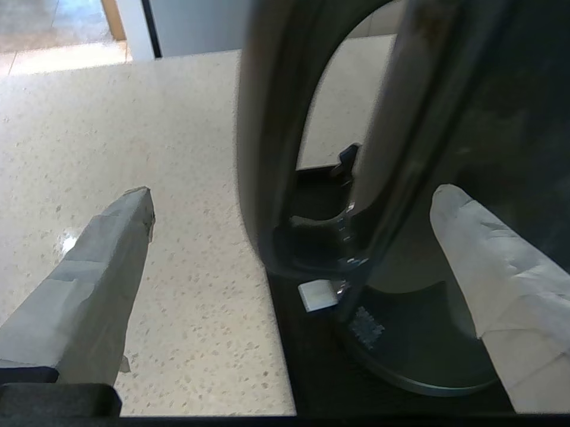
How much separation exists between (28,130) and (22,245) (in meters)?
0.158

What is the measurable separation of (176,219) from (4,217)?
15.9 centimetres

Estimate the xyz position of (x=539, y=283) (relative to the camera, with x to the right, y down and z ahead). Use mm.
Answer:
(48, 13, 75)

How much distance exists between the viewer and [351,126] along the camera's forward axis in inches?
17.00

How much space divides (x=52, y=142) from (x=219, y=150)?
18.0 centimetres

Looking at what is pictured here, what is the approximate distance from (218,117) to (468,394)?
339 millimetres

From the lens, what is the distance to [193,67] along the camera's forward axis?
48.4cm

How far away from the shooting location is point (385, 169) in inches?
4.77

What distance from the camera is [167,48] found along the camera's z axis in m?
1.590

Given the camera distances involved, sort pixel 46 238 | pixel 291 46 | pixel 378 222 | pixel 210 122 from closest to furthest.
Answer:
pixel 291 46 → pixel 378 222 → pixel 46 238 → pixel 210 122

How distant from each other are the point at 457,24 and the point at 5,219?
37.8cm

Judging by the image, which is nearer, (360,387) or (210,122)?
(360,387)

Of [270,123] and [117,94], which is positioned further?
[117,94]

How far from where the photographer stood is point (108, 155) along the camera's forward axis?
38.3 centimetres

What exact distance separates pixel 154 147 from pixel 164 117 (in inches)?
1.90

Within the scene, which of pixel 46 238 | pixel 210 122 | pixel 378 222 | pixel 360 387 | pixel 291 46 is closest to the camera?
pixel 291 46

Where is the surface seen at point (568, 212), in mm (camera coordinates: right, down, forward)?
(87, 0, 124)

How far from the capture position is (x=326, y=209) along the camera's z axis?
355 mm

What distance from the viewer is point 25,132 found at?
401mm

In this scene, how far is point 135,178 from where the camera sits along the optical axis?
0.363m

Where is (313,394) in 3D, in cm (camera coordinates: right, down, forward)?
(1.8, 11.6, 24.7)

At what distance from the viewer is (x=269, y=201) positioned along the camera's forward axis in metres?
0.144
